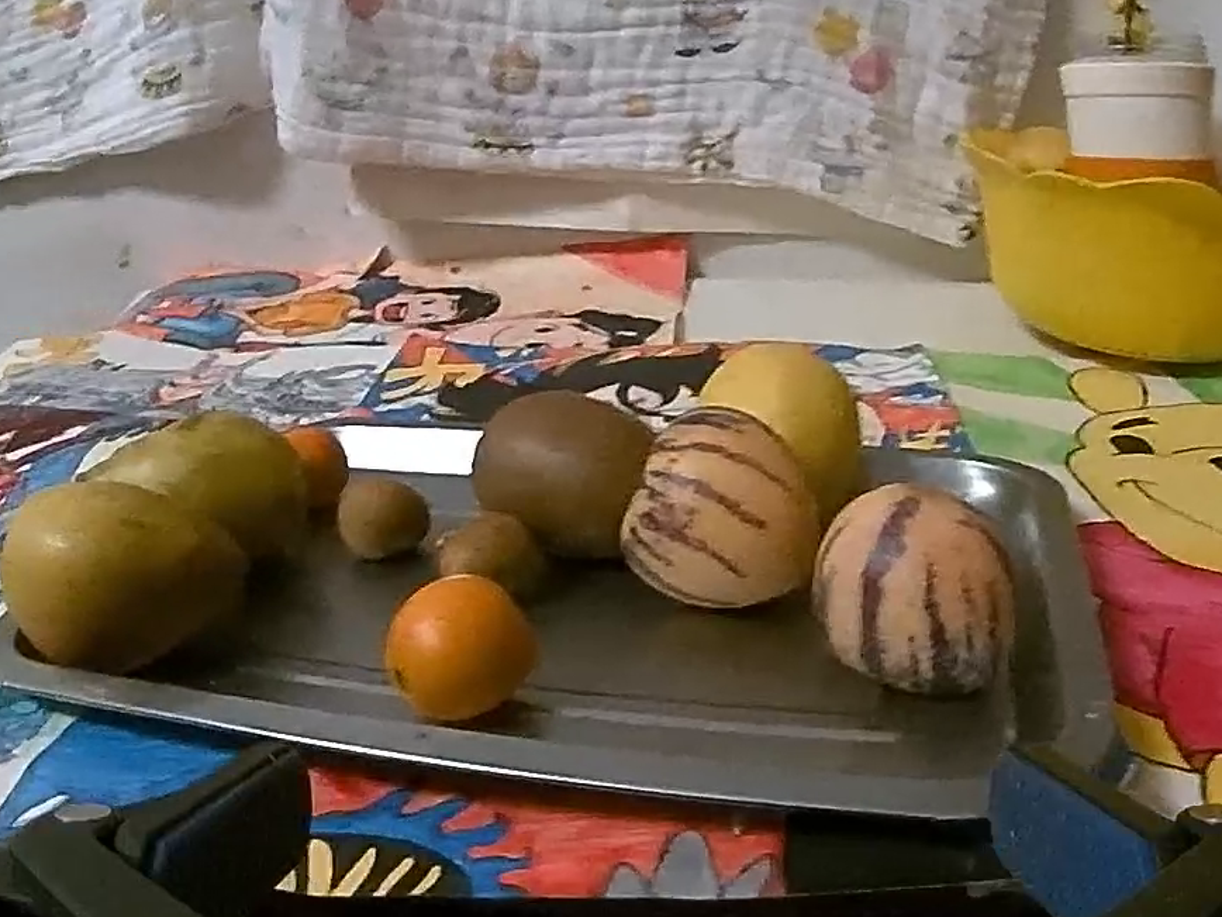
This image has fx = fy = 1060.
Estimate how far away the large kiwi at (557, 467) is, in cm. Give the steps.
Physical size ≈ 4.8 cm
Edges: (535, 541), (581, 393)
Size in pixels = √((581 - 535)² + (541 - 393)²) = 155 px
Distance from the camera = focal length × physical size / size in pixels = 1060 × 4.8 / 155 = 32.8 cm
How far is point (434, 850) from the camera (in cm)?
20.8
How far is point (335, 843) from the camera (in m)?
0.209
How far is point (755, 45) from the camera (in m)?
0.573
